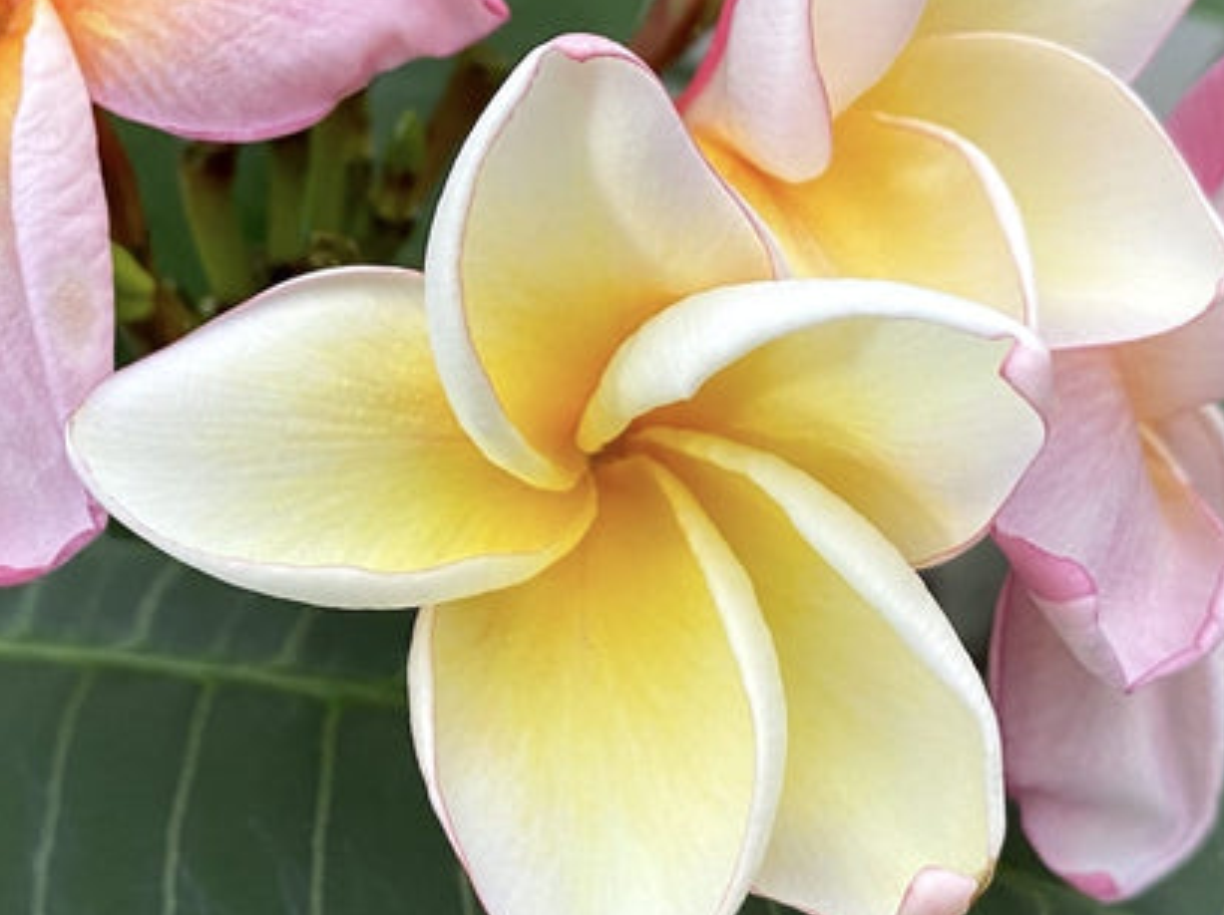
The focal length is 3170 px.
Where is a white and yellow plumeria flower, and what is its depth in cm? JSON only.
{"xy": [617, 530], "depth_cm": 27.5}
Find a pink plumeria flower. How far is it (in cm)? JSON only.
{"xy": [1, 16], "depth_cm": 29.1}
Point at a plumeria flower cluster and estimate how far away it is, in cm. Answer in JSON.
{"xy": [588, 240], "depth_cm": 26.4}
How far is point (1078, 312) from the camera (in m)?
0.27
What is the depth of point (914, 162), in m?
0.28
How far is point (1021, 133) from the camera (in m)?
0.28
